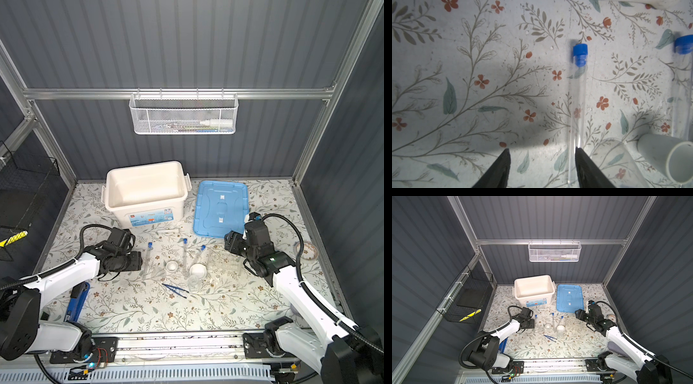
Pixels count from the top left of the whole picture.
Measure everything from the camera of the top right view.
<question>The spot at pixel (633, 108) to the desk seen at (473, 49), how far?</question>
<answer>20.7 cm.</answer>
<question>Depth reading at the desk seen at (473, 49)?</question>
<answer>11.1 cm.</answer>
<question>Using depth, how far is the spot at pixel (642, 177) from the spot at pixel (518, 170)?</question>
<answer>15.0 cm.</answer>
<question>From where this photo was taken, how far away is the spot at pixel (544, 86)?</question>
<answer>12.3 cm.</answer>
